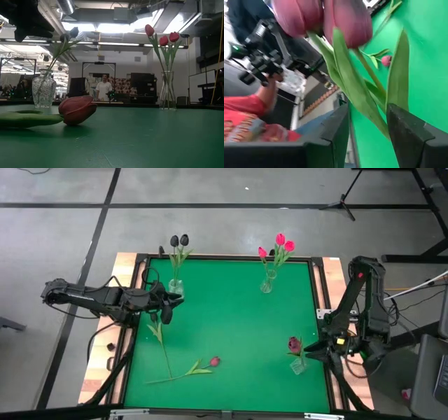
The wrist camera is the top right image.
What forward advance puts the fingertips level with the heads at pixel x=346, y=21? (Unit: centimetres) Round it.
1 cm
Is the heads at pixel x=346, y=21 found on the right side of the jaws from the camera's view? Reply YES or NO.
NO
